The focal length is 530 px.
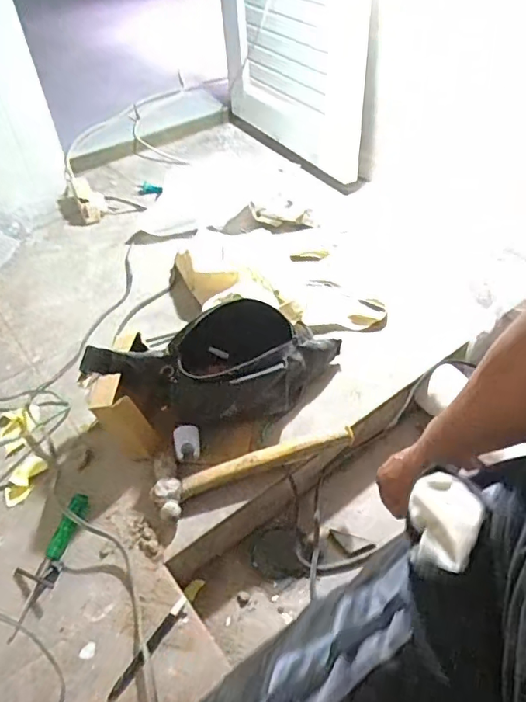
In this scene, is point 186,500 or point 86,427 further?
point 86,427

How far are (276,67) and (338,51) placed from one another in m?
0.315

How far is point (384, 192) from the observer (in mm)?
1133

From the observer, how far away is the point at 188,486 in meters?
0.766

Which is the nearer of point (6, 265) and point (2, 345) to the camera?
point (2, 345)

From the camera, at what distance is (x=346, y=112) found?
4.454 ft

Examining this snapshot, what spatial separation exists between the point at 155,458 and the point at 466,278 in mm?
702

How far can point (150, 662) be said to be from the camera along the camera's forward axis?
628mm

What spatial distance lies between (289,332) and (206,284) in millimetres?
276

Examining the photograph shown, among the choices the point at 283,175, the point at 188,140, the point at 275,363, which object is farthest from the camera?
the point at 188,140

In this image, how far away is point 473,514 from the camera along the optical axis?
38.5 centimetres

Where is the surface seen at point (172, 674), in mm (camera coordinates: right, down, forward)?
(-106, 381, 622)

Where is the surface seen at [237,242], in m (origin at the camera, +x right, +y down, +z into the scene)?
(-0.057, -0.239, 1.166)

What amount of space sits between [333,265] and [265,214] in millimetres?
253

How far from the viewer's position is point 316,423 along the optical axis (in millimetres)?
862

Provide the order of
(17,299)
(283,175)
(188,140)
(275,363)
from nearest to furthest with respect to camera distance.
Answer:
1. (275,363)
2. (17,299)
3. (283,175)
4. (188,140)

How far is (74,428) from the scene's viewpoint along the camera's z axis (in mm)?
904

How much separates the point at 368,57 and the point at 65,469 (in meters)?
1.029

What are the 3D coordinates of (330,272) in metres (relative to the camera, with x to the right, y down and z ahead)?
(0.148, -0.172, 1.152)

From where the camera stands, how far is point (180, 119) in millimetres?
1845

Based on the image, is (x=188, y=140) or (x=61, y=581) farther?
(x=188, y=140)

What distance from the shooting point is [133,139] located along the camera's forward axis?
5.320 feet

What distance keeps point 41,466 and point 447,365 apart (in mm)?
707
